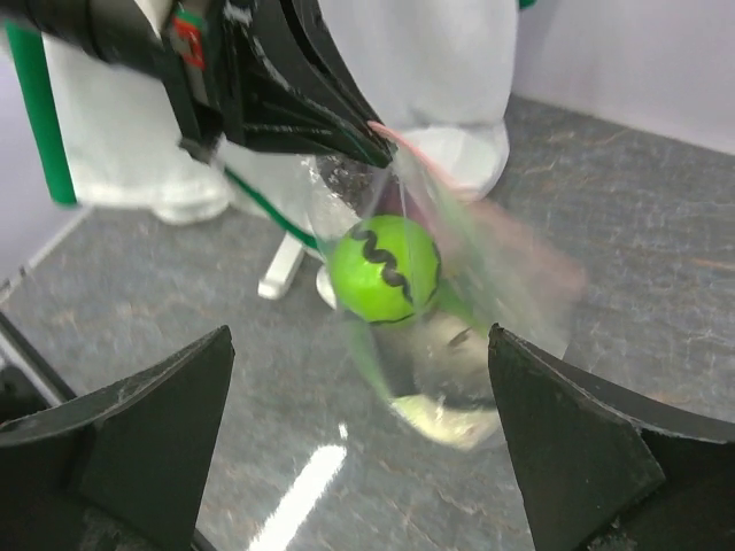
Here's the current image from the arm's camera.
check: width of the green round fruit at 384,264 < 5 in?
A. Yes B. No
A

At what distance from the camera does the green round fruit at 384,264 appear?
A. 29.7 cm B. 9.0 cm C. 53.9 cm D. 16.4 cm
A

